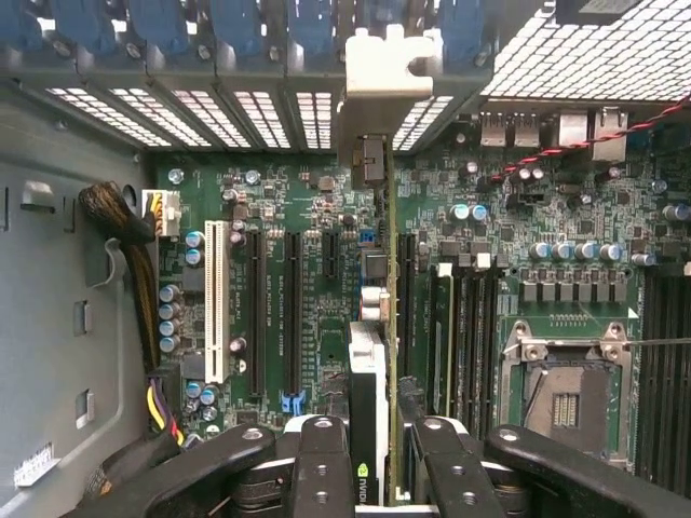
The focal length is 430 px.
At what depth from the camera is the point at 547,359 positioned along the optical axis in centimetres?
23.9

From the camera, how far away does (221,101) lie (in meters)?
0.148

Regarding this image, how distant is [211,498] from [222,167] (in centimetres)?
18.1

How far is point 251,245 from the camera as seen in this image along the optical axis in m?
0.226

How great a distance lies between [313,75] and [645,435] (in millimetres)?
270

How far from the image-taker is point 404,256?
9.11 inches

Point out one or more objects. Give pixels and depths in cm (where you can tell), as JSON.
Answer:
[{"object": "gpu", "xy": [367, 363]}, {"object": "green motherboard", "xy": [302, 216], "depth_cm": 23.5}]

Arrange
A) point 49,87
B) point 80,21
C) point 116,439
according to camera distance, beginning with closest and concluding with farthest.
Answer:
point 80,21 → point 49,87 → point 116,439

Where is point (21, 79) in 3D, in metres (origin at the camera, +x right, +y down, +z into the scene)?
(-0.099, -0.057, 0.128)

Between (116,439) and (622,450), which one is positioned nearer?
(116,439)

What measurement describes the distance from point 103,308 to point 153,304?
0.035 meters

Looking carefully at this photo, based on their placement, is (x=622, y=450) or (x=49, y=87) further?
(x=622, y=450)

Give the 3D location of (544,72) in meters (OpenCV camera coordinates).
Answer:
(0.081, -0.078, 0.170)

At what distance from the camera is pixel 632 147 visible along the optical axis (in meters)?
0.239

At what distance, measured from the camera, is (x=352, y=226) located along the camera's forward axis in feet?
0.772

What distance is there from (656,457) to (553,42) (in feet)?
0.792

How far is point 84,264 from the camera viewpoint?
6.99 inches

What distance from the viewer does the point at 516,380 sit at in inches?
9.50
